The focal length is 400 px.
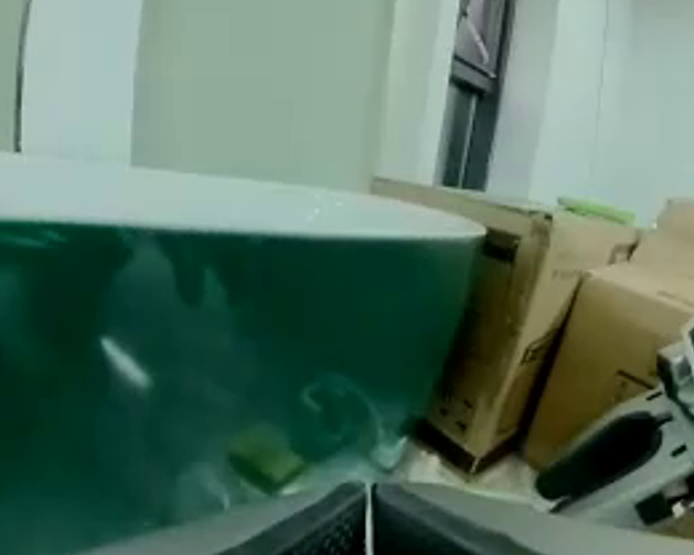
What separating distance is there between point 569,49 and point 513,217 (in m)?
1.676

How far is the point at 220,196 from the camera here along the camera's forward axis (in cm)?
77.1

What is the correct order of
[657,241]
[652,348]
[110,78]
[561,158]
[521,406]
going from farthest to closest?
1. [561,158]
2. [657,241]
3. [521,406]
4. [110,78]
5. [652,348]

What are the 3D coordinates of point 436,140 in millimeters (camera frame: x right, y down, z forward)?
(281, -438, 1226)

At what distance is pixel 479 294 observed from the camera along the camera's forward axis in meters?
0.697

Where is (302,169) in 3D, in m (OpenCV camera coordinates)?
(-0.128, -0.314, 1.148)

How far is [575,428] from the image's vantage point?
70.4cm

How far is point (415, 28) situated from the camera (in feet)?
3.696

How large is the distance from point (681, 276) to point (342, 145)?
3.257ft

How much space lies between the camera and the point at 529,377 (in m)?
0.725

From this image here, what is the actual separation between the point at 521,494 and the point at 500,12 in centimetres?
203.6

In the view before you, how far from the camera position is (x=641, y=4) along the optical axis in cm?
223.9

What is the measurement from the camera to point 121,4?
2.035ft

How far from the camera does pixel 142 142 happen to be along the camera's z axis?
0.849 meters

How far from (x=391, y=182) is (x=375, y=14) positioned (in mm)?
632

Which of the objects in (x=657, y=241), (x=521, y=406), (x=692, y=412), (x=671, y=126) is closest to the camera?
(x=692, y=412)

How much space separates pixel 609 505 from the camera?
0.182 meters

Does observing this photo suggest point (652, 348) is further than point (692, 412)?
Yes

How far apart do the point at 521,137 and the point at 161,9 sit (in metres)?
1.597

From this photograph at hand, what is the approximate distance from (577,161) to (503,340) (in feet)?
6.254

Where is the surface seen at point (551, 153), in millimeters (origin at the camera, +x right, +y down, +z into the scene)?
(1005, -622, 1821)

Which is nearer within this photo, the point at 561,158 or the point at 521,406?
the point at 521,406

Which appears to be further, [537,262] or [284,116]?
[284,116]
